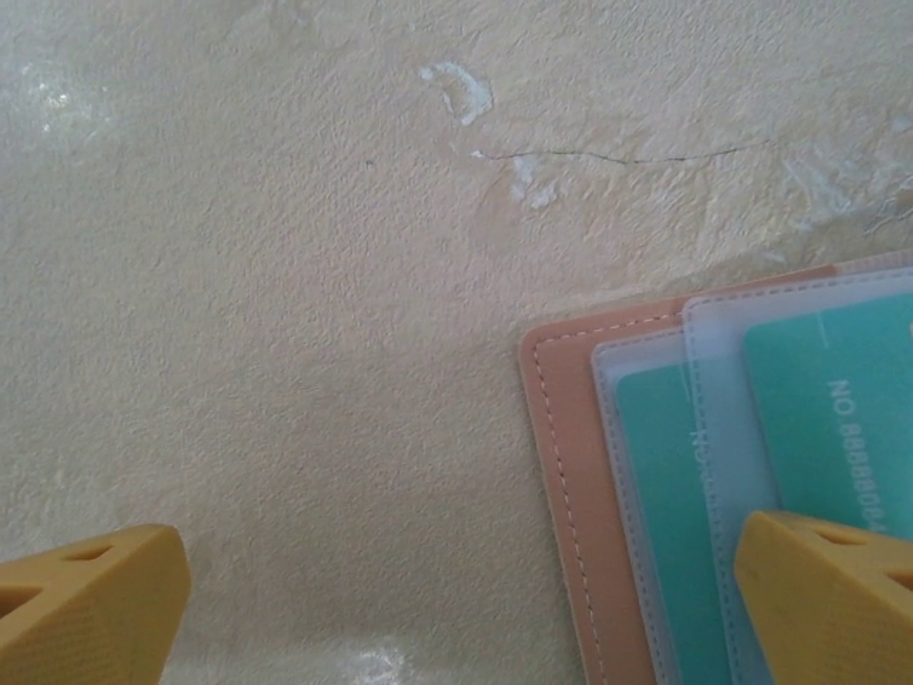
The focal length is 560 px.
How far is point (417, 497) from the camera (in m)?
0.10
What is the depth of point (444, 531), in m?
0.10
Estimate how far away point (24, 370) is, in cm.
10.8
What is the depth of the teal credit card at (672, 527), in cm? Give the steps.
Physical span: about 1.0 cm
Edge pixels: (647, 531), (708, 522)
Span in the image = sqrt((708 - 647)^2 + (531 - 522)^2) = 62 px
Depth = focal length * physical span / span in the image = 560 * 1.0 / 62 = 9.0 cm
